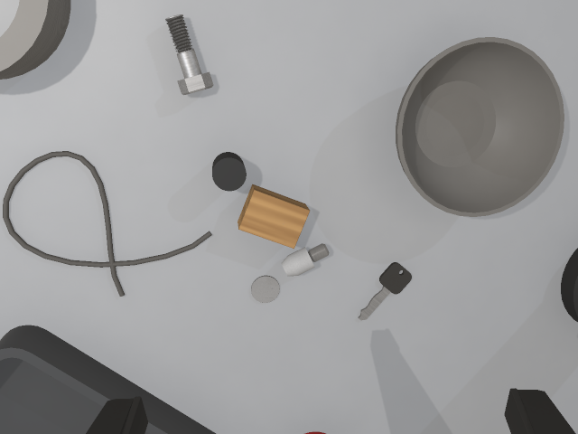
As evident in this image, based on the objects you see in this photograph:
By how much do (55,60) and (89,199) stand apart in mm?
91

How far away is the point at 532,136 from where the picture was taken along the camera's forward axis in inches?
14.99

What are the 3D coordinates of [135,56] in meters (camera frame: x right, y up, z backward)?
(-0.099, 0.104, -0.360)

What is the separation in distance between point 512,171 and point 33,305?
351mm

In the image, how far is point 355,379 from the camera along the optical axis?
1.446 feet

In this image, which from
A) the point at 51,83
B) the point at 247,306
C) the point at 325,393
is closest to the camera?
the point at 51,83

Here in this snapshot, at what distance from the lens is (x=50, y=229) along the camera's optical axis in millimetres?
380

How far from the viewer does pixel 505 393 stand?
464mm

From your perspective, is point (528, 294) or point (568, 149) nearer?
point (568, 149)

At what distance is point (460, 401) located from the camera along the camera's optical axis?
0.460m

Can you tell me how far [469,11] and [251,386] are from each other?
1.055ft

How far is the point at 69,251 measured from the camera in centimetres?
38.6

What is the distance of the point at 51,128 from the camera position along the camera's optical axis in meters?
0.364

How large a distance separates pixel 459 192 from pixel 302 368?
182 millimetres

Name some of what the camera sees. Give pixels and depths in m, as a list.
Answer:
- cap (228,171): 0.358 m
- key (389,285): 0.421 m
- plug (303,259): 0.392 m
- coin (265,288): 0.409 m
- block (273,216): 0.376 m
- bowl (480,127): 0.397 m

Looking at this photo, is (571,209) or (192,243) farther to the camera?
(571,209)

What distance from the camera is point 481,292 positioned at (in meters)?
0.436

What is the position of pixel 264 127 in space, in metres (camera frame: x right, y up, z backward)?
(-0.017, 0.062, -0.381)
